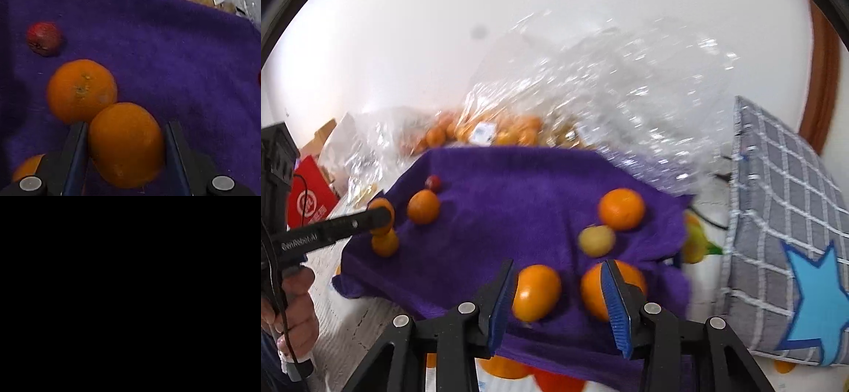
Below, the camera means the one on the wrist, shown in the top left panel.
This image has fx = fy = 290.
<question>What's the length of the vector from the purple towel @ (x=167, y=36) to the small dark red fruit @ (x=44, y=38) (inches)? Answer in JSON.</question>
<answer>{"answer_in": 4.9}</answer>
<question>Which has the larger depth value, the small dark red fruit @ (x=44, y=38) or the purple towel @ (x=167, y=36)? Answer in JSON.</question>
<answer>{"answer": "purple towel"}</answer>
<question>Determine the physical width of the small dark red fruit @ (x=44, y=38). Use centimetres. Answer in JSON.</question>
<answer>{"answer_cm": 2.6}</answer>
